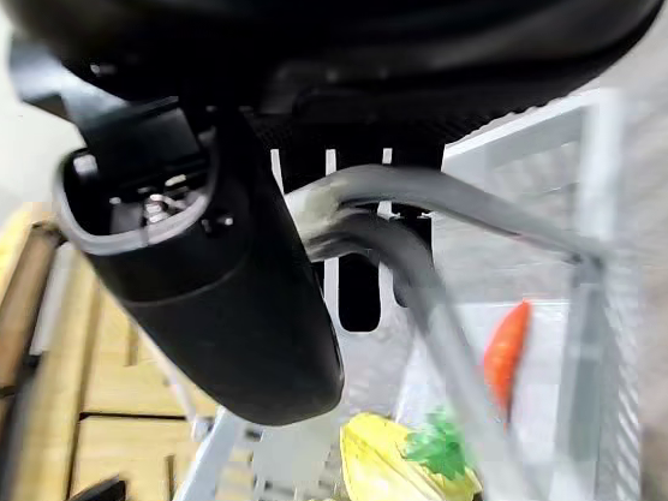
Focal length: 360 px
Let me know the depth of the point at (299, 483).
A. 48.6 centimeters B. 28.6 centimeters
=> B. 28.6 centimeters
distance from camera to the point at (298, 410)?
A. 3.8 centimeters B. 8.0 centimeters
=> B. 8.0 centimeters
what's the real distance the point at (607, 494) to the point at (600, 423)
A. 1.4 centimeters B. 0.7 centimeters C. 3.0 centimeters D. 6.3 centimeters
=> C. 3.0 centimeters
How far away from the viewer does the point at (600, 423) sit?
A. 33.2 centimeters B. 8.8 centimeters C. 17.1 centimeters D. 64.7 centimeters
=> C. 17.1 centimeters
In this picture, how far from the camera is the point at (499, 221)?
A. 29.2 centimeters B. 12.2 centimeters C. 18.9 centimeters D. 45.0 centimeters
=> B. 12.2 centimeters
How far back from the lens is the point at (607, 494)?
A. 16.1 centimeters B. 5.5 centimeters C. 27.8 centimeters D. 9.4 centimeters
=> A. 16.1 centimeters
